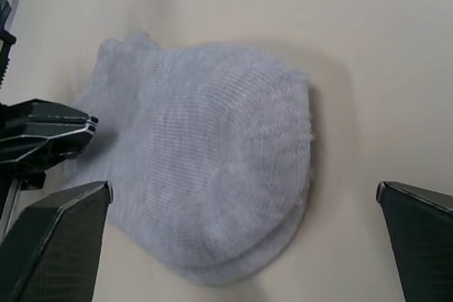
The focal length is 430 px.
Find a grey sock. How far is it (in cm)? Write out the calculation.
Position in the image: (199, 146)
Endpoints: (172, 270), (207, 45)
Size in the image = √((207 - 172)² + (270 - 45)²) = 228 px
Physical size ≈ 8.6 cm
Distance = focal length · physical size / size in the image = 430 · 8.6 / 228 = 16.2 cm
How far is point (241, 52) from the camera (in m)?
0.148
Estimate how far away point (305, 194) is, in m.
0.120
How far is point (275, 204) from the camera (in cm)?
12.3
